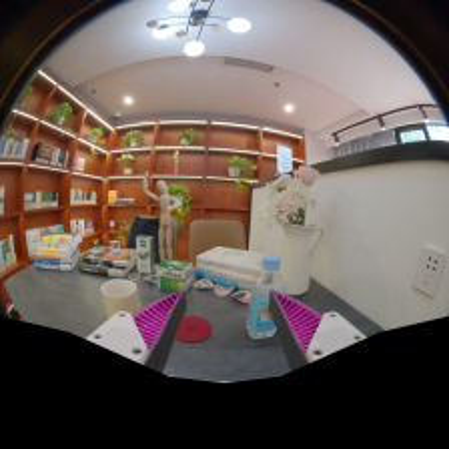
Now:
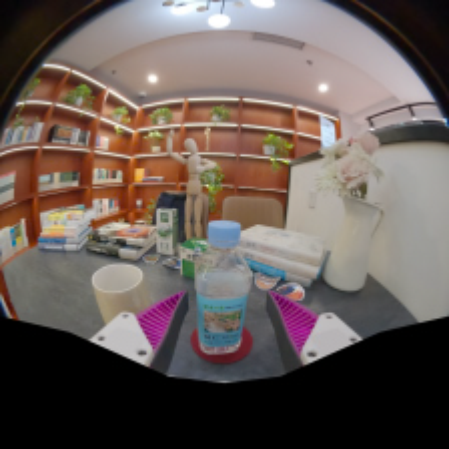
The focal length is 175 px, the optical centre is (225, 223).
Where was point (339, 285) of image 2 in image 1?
[286, 290]
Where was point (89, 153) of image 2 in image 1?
[67, 173]
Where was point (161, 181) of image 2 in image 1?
[132, 203]
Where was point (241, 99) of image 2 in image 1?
[209, 122]
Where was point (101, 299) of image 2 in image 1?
[108, 304]
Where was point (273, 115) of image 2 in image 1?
[239, 137]
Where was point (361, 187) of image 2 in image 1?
[299, 213]
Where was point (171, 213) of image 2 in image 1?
[148, 240]
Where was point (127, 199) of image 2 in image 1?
[101, 220]
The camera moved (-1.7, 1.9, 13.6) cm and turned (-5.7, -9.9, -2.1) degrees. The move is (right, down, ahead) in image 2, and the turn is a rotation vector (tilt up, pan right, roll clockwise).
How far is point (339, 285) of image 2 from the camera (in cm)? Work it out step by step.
Same point in image 1: (286, 290)
Lens distortion: too large to triangulate
Depth by eye ≈ 32.8 cm
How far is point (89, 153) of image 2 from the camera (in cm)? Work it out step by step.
Same point in image 1: (67, 173)
Lens distortion: too large to triangulate
Depth by eye ≈ 136.5 cm
